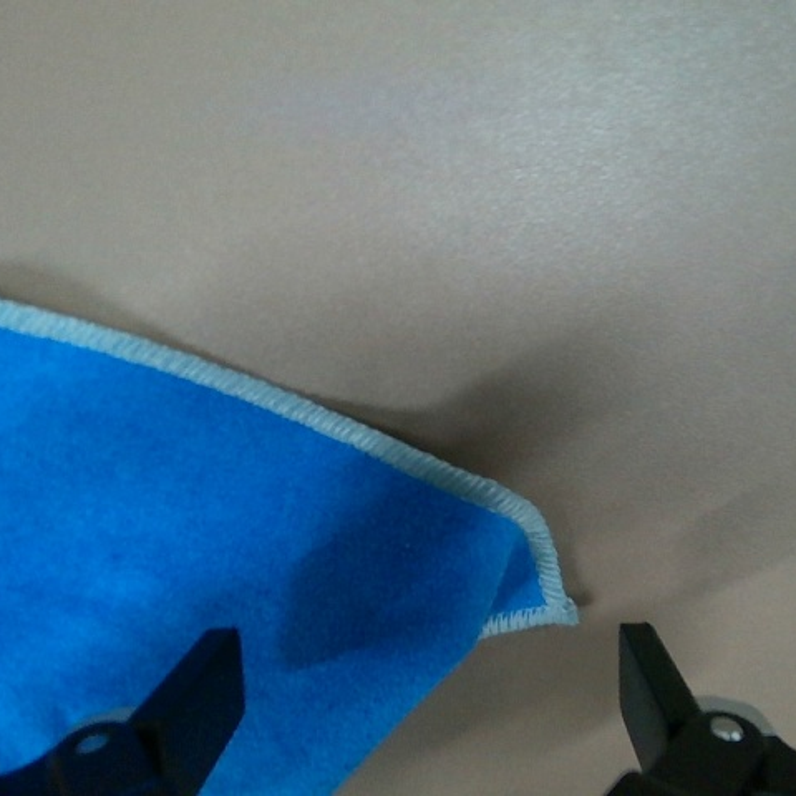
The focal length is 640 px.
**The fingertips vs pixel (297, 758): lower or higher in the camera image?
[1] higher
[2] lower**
[1]

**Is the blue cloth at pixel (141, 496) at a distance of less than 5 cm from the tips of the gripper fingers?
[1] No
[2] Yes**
[1]

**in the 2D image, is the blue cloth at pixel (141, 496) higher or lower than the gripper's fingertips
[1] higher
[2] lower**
[1]

